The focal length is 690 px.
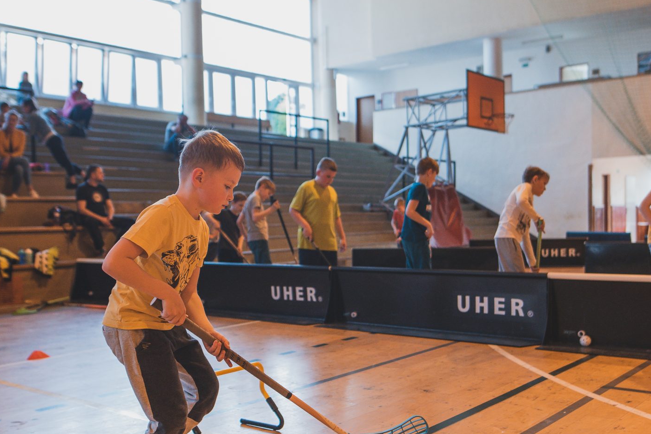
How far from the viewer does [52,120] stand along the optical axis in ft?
50.8

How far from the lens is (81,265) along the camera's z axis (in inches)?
448

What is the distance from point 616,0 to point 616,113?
9.72ft

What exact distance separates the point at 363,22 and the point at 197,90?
23.1ft

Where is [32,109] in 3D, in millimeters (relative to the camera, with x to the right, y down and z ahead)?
(-5836, -2129, 13874)

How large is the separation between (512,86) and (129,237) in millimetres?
21986

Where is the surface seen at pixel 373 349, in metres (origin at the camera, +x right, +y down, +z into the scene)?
(0.47, 1.30, 6.63)

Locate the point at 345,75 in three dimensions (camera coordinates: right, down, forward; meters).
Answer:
(0.81, -5.57, 27.61)

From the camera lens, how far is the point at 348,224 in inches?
671

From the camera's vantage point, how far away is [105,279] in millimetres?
10710

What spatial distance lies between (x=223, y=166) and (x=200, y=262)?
0.49 meters

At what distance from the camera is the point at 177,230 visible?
2.80 meters

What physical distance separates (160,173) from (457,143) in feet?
33.2

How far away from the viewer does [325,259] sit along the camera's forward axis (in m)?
8.87

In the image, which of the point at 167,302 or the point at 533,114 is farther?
the point at 533,114

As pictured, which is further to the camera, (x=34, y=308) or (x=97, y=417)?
(x=34, y=308)

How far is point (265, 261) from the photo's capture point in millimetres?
10031

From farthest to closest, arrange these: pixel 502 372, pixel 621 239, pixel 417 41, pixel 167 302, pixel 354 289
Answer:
pixel 417 41, pixel 621 239, pixel 354 289, pixel 502 372, pixel 167 302

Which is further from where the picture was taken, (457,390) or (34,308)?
(34,308)

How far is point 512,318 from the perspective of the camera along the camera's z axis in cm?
668

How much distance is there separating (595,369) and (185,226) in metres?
4.08

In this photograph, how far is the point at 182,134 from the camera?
54.2 feet

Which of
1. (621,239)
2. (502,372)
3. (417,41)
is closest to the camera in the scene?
(502,372)
